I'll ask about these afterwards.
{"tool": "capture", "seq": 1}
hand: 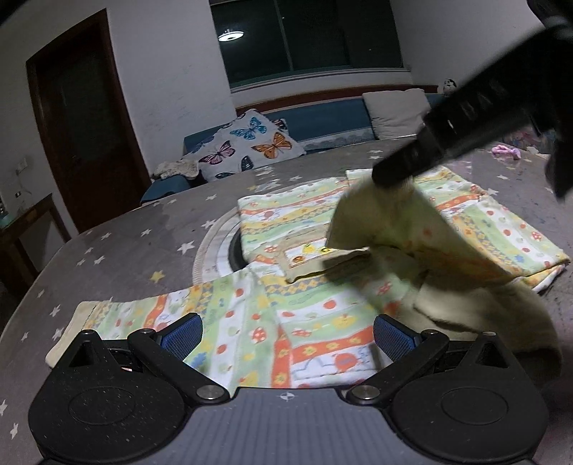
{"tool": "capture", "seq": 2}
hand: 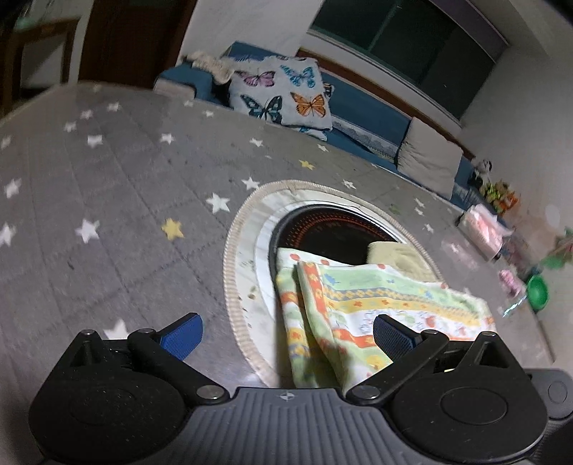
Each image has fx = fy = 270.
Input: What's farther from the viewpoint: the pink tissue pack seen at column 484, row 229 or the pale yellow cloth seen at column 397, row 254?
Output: pink tissue pack
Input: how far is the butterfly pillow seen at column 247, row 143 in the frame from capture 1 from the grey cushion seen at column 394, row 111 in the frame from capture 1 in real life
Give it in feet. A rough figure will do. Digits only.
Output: 4
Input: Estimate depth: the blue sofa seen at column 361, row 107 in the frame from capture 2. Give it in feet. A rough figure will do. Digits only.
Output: 5
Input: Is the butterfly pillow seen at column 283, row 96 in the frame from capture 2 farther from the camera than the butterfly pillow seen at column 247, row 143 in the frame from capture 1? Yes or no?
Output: no
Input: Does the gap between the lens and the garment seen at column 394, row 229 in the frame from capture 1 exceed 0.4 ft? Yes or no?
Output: yes
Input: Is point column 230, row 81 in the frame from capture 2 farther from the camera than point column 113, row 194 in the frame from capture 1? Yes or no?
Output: no
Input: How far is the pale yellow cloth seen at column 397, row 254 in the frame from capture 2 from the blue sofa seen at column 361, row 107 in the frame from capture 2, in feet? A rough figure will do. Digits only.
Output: 5
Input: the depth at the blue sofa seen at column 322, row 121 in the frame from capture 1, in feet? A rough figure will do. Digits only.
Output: 6
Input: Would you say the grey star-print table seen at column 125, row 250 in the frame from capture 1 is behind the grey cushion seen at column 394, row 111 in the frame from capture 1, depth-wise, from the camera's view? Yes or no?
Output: no
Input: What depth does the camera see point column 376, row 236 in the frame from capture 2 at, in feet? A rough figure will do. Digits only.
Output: 1
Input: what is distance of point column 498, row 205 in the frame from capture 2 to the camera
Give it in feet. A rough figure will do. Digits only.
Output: 6
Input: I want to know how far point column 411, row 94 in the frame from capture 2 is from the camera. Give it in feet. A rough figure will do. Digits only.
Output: 7
